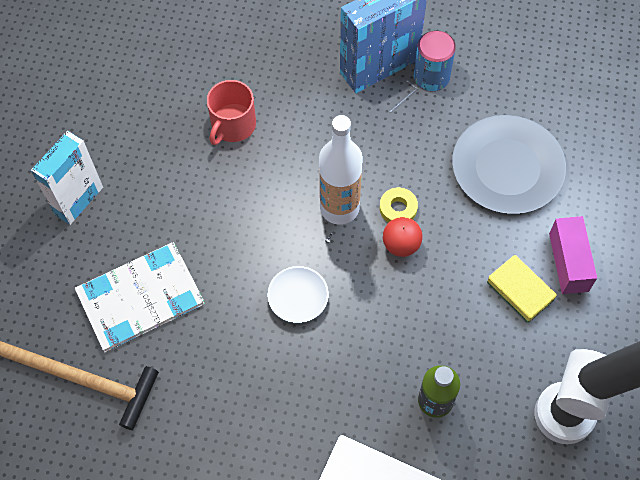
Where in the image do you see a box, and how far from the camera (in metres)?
(378, 39), 1.921 metres

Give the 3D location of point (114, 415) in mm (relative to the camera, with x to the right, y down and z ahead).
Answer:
(-359, 306, 1762)

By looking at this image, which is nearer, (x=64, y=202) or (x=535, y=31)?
(x=64, y=202)

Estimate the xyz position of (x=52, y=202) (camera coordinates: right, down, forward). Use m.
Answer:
(-0.494, -0.069, 1.863)

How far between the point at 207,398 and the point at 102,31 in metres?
0.834

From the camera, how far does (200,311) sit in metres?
1.844

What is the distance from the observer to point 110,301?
183.9 centimetres

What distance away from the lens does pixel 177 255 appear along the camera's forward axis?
1878 millimetres

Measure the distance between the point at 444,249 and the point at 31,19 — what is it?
3.279 ft

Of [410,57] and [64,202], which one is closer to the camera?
[64,202]

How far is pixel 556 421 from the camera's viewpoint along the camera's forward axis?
1.716m

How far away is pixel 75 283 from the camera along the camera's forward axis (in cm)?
187.0

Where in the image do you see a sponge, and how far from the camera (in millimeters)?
[521, 288], 1831 millimeters

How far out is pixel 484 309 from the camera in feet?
6.042

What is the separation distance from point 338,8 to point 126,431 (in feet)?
3.222

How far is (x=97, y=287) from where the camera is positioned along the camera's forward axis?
185.1 centimetres

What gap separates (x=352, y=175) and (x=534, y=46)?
587 mm

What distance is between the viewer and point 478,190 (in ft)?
6.345

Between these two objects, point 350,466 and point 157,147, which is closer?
point 350,466
